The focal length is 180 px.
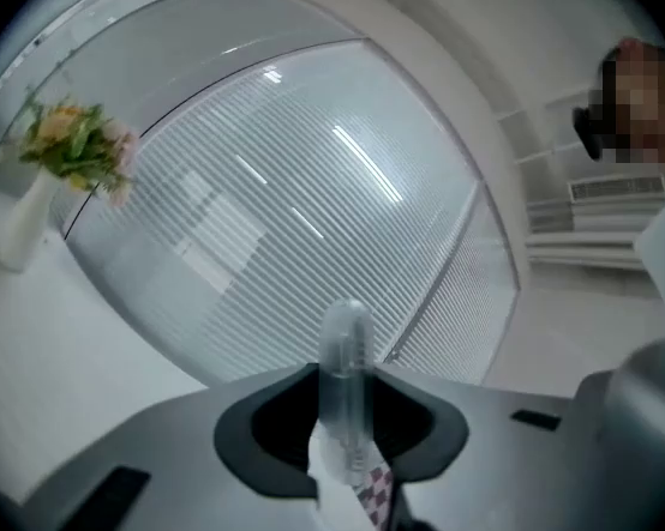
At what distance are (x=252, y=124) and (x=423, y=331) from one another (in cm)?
90.6

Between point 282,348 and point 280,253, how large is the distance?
0.257 m

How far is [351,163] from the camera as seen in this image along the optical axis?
1.721 ft

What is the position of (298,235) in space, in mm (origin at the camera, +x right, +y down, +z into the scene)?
(-90, -79, 470)

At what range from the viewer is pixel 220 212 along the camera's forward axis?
1.304 feet

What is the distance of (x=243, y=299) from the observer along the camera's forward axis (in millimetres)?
420

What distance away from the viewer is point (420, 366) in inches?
25.63

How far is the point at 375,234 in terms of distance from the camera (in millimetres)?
557

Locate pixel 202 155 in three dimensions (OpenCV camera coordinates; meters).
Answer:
(-0.332, -0.288, 0.372)

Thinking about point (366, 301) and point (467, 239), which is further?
point (467, 239)

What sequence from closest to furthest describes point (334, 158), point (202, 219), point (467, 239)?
point (202, 219)
point (334, 158)
point (467, 239)

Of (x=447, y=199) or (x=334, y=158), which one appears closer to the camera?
(x=334, y=158)

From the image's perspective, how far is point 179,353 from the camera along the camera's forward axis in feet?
1.163

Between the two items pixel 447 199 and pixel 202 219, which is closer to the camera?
pixel 202 219

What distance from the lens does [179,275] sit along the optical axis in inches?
14.27

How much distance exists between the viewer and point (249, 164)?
419 millimetres

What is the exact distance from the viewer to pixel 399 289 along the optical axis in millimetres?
595

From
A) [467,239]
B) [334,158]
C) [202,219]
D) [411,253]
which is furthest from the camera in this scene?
[467,239]

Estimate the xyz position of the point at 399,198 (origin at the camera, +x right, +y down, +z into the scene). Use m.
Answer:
(0.229, -0.236, 0.592)

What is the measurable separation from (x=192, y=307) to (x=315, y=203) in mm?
415

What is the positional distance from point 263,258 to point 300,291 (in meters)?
0.130

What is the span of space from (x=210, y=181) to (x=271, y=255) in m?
0.247

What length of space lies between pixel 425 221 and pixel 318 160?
44.3 centimetres
